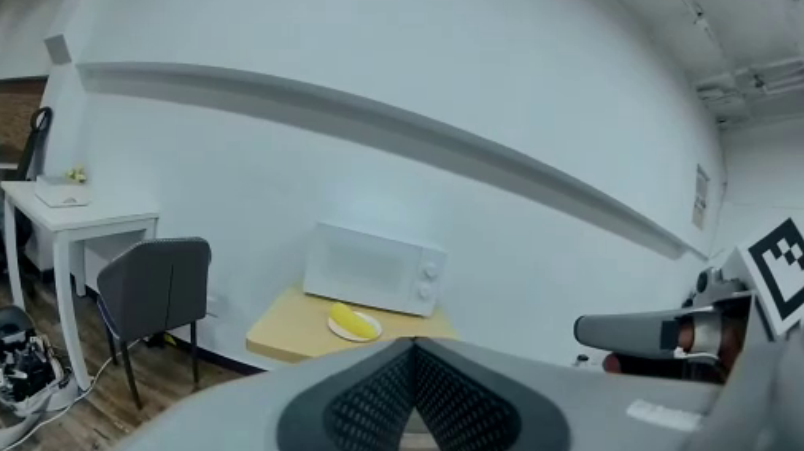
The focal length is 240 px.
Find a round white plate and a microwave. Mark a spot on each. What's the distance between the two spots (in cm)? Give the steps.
Round white plate: pixel (347, 335), depth: about 59.3 cm
Microwave: pixel (350, 265), depth: about 76.4 cm
Offset in the image plane: about 16.3 cm
Depth offset = 76.4 - 59.3 = 17.1 cm
Distance = sqrt(offset in the image plane^2 + depth offset^2) = sqrt(16.3^2 + 17.1^2) = 23.6 cm
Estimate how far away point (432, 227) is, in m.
1.119
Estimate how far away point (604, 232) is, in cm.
126.5
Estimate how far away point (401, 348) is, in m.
0.099
